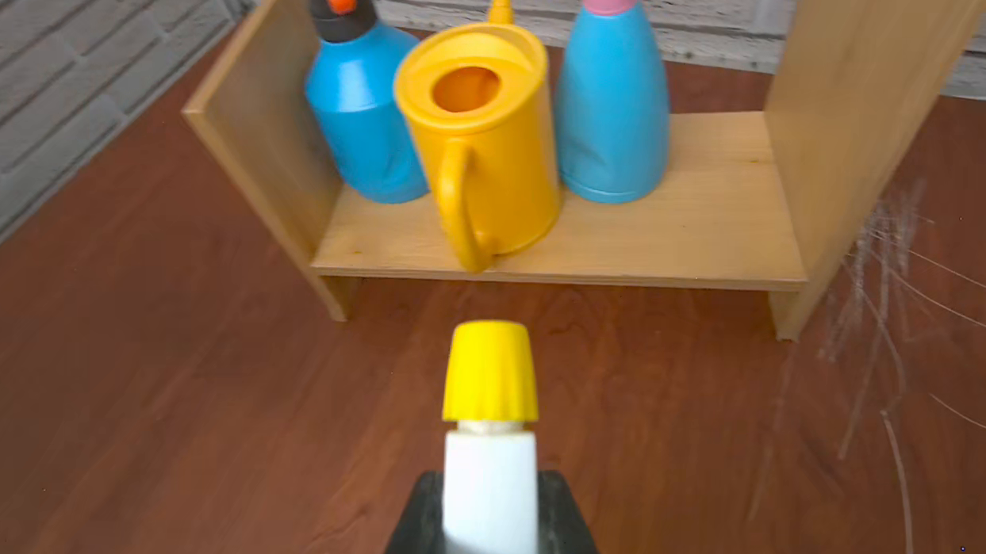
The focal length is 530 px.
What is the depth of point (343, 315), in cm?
46.5
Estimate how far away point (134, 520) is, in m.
0.393
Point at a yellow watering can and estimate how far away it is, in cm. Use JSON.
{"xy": [470, 82], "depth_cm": 34.6}
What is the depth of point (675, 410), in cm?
37.8
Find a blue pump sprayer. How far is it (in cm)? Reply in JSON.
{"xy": [613, 88], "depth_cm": 34.4}
